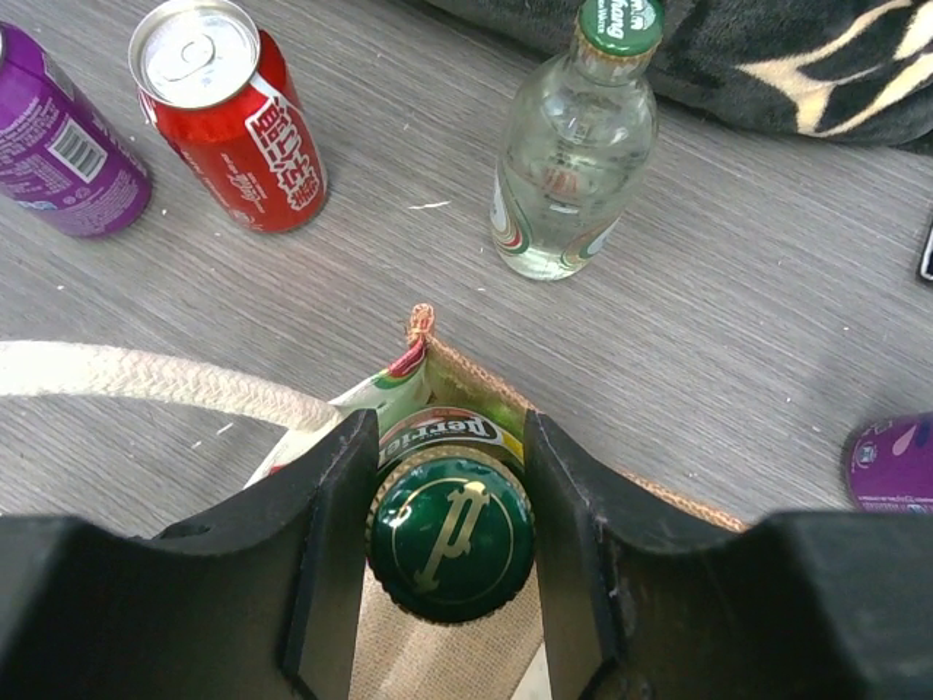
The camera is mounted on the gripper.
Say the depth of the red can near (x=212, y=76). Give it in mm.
Roughly 231 millimetres.
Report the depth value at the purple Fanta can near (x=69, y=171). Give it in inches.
Roughly 10.9 inches.
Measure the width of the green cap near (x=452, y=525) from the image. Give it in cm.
Roughly 3.3 centimetres.
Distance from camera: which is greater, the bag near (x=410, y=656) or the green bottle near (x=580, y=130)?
The bag.
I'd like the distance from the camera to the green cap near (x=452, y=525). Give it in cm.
Roughly 11.2 centimetres.
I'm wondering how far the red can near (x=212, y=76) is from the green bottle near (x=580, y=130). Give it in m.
Roughly 0.150 metres.
